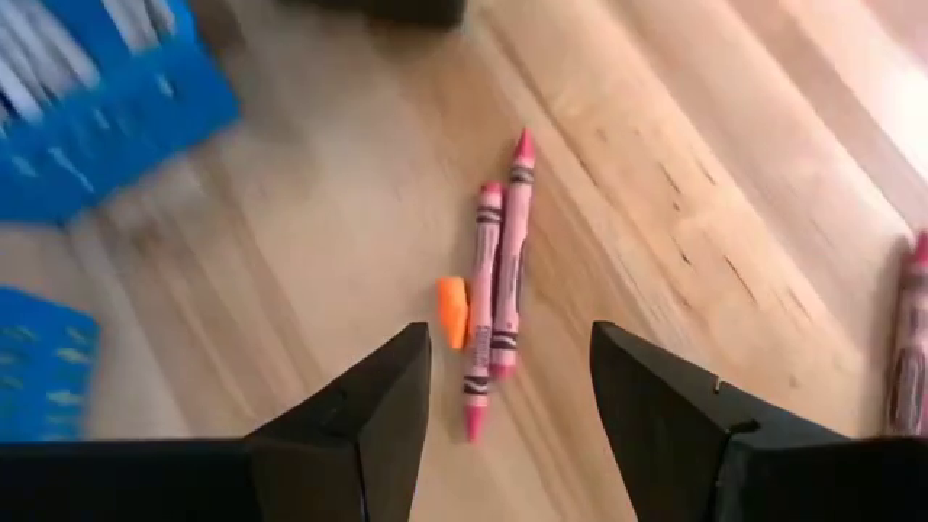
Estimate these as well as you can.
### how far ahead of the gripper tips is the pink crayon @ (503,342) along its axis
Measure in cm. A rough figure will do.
5 cm from the fingertips.

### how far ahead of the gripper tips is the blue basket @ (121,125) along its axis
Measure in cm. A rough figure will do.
6 cm from the fingertips.

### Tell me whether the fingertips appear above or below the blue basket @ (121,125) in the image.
In the image, the fingertips are below the blue basket @ (121,125).

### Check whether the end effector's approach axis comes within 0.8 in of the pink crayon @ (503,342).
no

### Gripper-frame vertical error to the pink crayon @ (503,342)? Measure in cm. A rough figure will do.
Move the gripper 3 cm down.

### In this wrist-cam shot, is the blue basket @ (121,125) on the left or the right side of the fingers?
Going by the photo, left.

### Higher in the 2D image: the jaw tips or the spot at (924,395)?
The jaw tips are higher in the 2D image.

